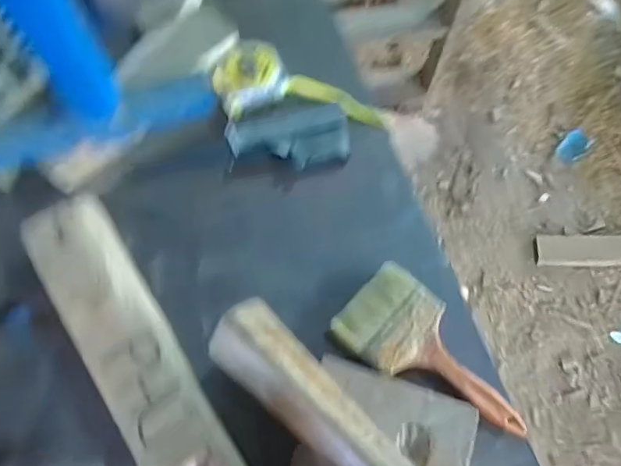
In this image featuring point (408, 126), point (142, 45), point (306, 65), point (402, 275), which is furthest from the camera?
point (408, 126)

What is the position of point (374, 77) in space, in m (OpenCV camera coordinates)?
(0.176, -0.424, 1.493)

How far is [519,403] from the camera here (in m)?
1.208

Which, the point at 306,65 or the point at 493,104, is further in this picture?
the point at 493,104

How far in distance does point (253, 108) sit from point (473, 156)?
1.035 meters

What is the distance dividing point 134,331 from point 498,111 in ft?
4.426

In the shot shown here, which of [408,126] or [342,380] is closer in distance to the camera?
[342,380]

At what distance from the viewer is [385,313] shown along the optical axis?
48.8 cm

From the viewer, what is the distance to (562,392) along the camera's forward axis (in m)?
1.204

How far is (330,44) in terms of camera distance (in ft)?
2.113

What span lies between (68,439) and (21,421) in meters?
0.047

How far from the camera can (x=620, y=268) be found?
4.371 ft

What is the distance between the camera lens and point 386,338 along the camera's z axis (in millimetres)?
479

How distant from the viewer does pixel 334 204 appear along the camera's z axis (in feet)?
1.782

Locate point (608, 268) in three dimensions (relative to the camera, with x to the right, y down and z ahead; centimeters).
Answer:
(75.9, 9.3, 133.2)

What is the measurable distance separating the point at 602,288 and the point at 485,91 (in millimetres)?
623

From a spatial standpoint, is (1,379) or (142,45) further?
(142,45)

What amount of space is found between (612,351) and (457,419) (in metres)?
1.025

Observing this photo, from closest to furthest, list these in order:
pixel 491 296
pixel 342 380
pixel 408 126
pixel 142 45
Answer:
pixel 342 380, pixel 142 45, pixel 491 296, pixel 408 126

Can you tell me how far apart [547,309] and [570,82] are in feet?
2.280

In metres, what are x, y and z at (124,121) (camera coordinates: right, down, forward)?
(-0.196, -0.116, 0.565)

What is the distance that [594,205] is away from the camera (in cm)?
141.4

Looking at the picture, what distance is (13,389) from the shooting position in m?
0.474
